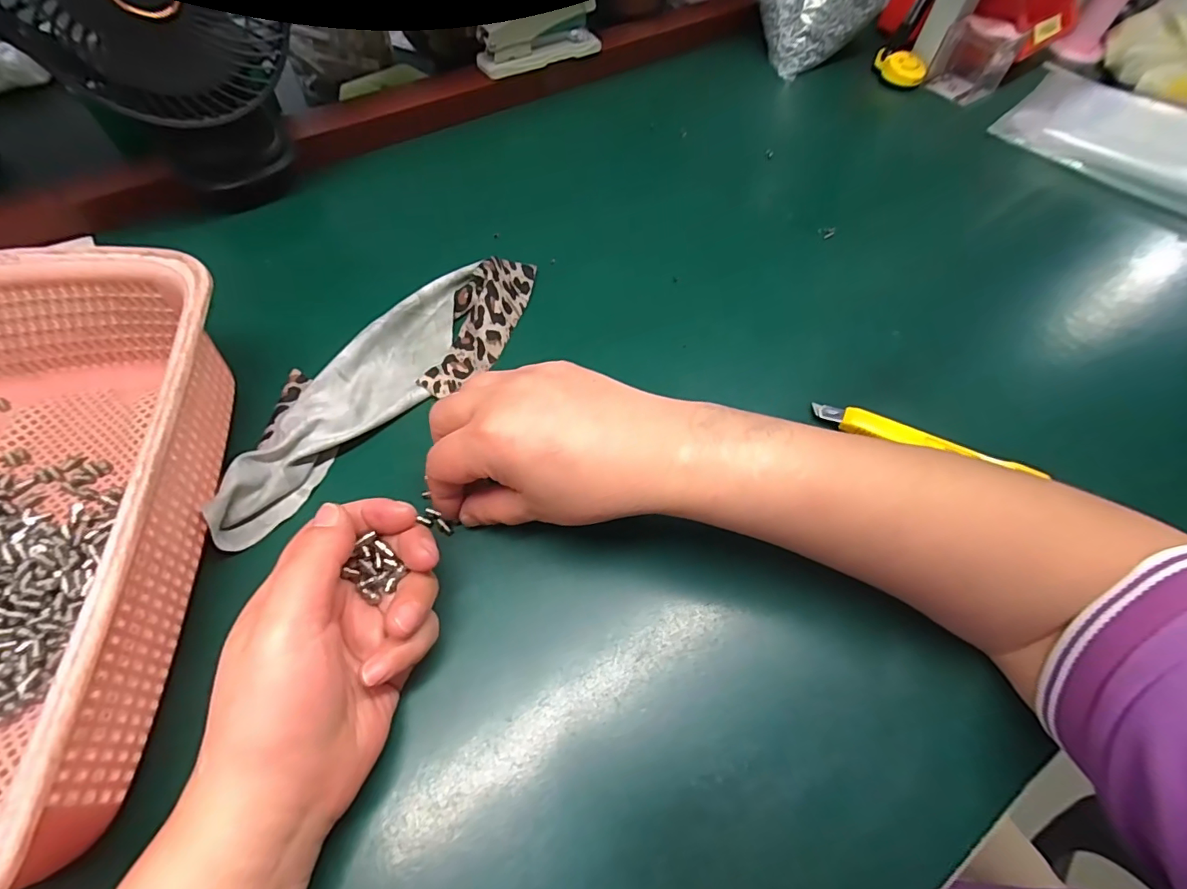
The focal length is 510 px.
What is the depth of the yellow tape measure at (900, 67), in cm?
54.6
